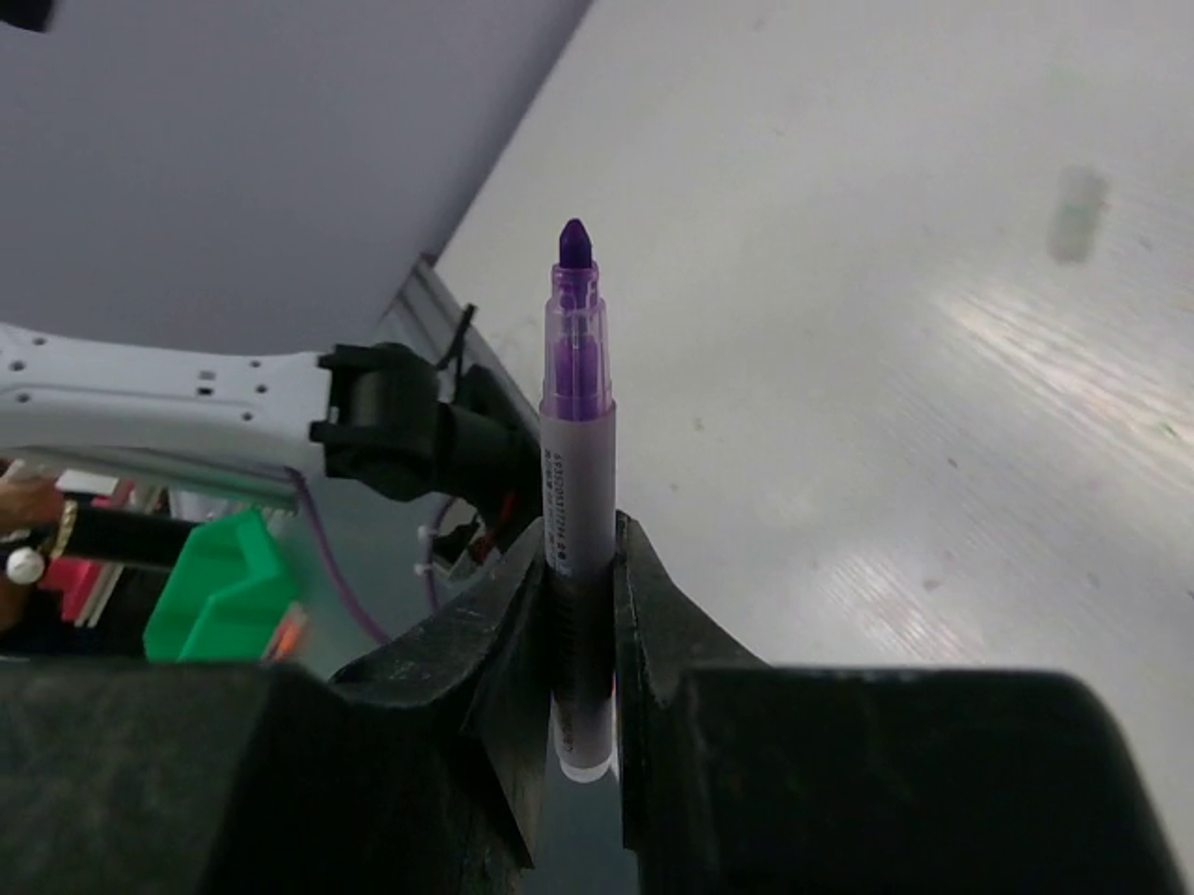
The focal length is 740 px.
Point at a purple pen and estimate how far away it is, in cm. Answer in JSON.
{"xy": [579, 414], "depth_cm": 10.0}
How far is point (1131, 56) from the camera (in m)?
0.322
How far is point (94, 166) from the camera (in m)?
0.570
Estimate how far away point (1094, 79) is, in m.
0.331
